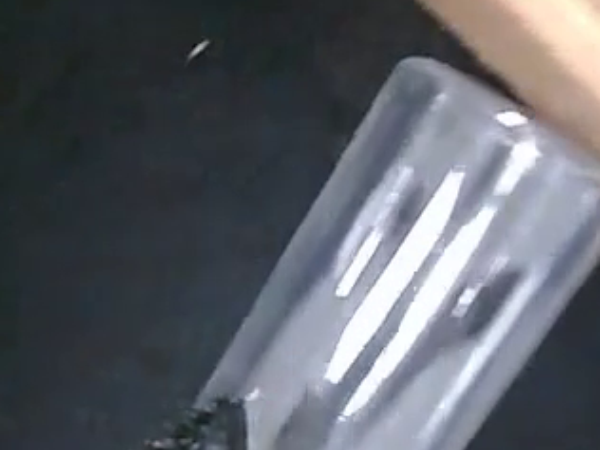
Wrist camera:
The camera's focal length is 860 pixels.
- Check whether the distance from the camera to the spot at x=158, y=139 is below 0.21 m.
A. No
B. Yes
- B
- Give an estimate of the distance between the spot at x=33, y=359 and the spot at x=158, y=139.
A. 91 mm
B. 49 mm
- B
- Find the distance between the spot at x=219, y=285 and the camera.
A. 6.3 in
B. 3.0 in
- A
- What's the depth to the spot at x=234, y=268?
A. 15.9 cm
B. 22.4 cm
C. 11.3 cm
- A
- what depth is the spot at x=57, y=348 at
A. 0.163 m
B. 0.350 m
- A
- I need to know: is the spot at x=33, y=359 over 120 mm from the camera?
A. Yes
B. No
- A
